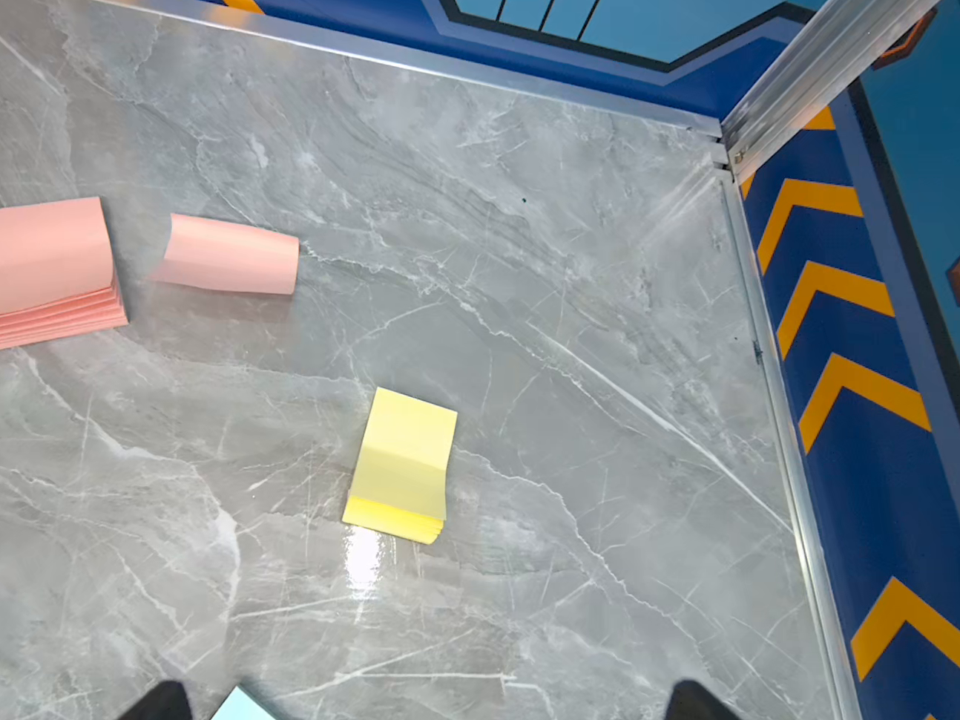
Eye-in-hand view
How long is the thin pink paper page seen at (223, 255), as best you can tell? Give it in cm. 7.6 centimeters
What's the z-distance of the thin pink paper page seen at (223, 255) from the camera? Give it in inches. 11.9 inches
